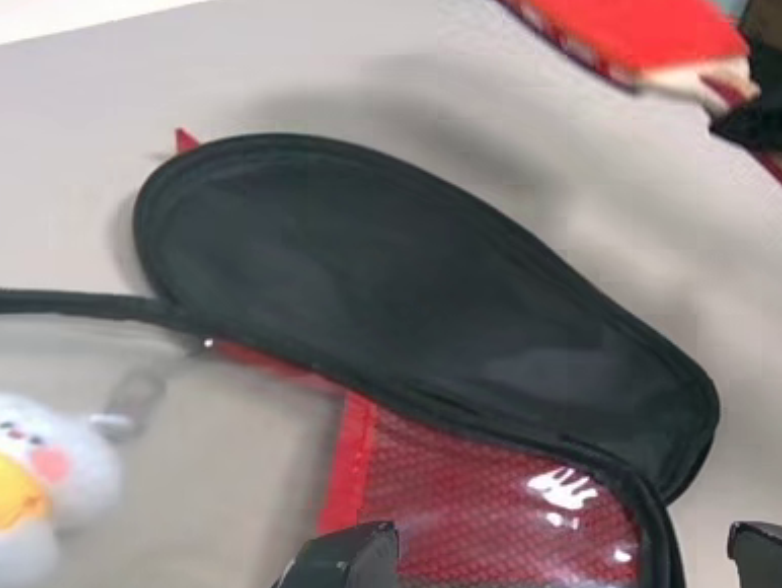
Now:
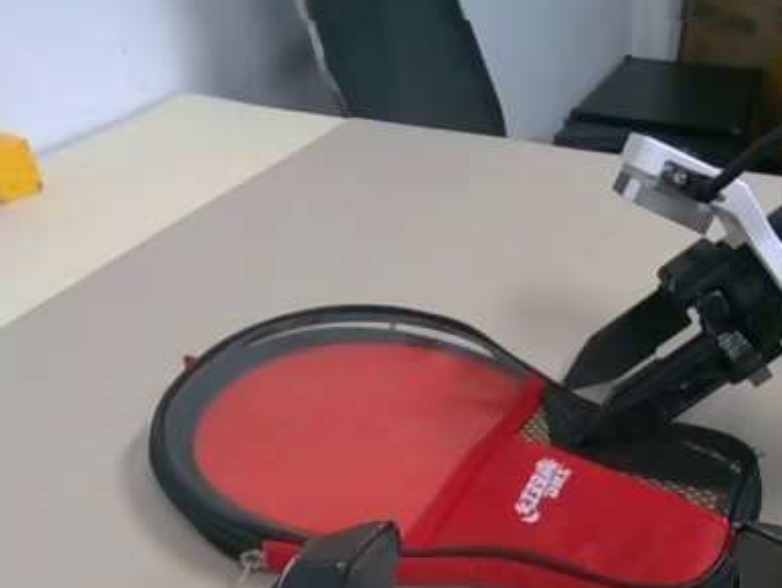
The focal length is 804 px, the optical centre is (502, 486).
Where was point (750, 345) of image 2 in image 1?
moved
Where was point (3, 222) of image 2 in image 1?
out of view
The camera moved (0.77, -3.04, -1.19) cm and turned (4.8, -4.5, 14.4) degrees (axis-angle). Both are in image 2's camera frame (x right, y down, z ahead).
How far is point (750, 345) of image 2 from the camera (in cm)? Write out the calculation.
Match in image 1: it moved, so can't triangulate
Depth ≈ 33.7 cm
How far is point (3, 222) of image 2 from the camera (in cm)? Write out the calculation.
Match in image 1: out of view, so can't triangulate
Depth ≈ 58.6 cm
